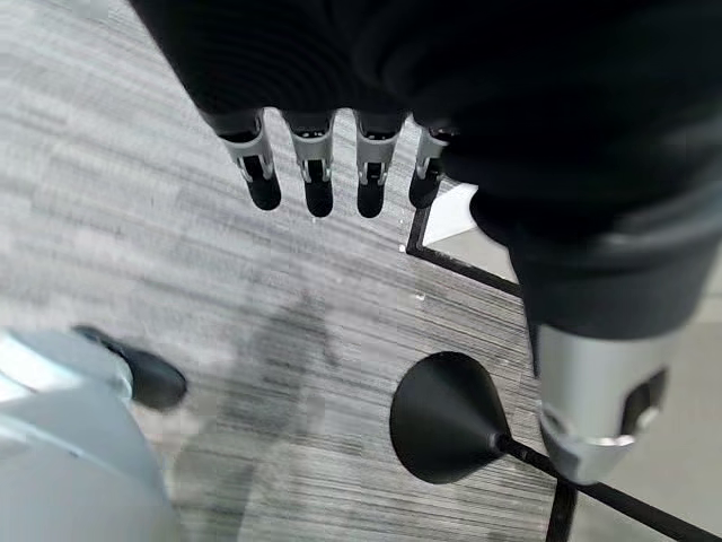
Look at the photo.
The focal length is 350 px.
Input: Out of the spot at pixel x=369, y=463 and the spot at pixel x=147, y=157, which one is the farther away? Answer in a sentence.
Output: Comparing the spot at pixel x=147, y=157 and the spot at pixel x=369, y=463, the more distant object is the spot at pixel x=369, y=463.
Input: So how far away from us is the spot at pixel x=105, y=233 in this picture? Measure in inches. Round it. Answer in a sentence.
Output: From the lens, the spot at pixel x=105, y=233 is about 21 inches away.
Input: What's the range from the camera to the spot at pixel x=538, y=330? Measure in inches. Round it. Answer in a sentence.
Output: From where the picture was taken, the spot at pixel x=538, y=330 is about 3 inches away.
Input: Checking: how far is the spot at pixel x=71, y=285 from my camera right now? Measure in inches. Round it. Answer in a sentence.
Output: The distance from the camera to the spot at pixel x=71, y=285 comes out to 20 inches.
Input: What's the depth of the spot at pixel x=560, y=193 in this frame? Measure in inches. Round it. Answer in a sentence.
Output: In this image, the depth of the spot at pixel x=560, y=193 is roughly 2 inches.
